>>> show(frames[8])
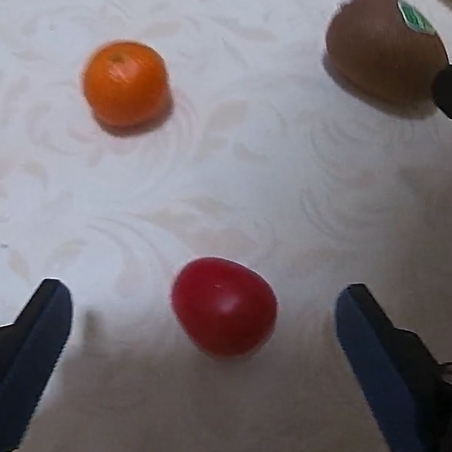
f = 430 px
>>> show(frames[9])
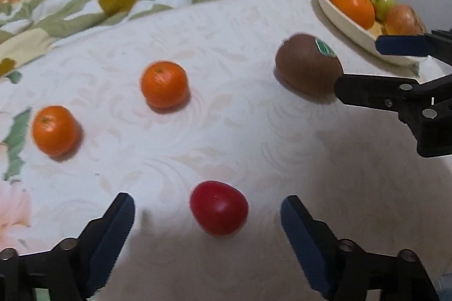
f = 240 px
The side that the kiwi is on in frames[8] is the right.
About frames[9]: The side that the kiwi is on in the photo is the right.
